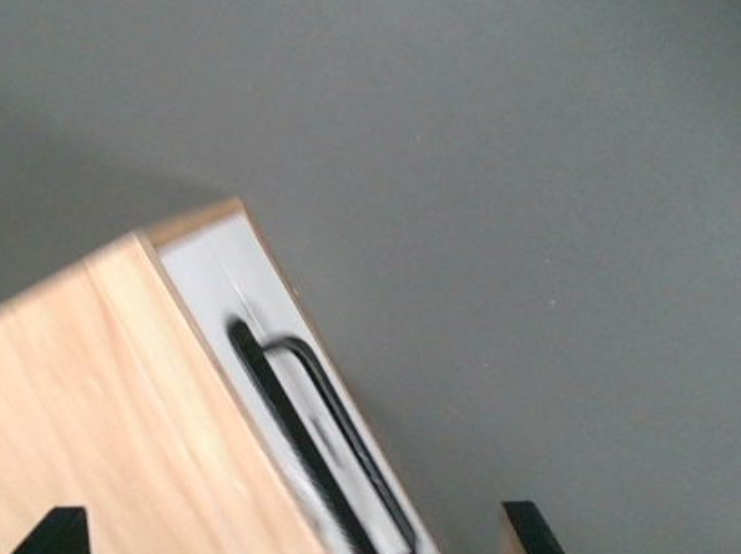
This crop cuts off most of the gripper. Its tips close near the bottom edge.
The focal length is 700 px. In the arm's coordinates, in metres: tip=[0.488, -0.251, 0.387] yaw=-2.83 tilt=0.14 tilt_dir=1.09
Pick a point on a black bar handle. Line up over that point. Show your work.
Black bar handle: pixel (252, 353)
Spot straight below the gripper: (378, 269)
Gap right in the picture ≈ -0.062 m
Gap up in the picture ≈ -0.019 m
Picture right, in the arm's axes = (cos(yaw), sin(yaw)) = (cos(-2.83), sin(-2.83)) = (-0.952, -0.307)
Picture up, in the arm's axes = (-sin(yaw), cos(yaw)) = (0.307, -0.952)
Move = gap right × picture right + gap up × picture up = -0.062 × (-0.952, -0.307) + (-0.019) × (0.307, -0.952) = (0.053, 0.037) m
New position = tip + move = (0.488, -0.251) + (0.053, 0.037) = (0.541, -0.214) m
Length of the move = √(0.053² + 0.037²) = 0.065 m
Lined up before the move (within 0.02 m)? 0.065 ≥ 0.02, so no
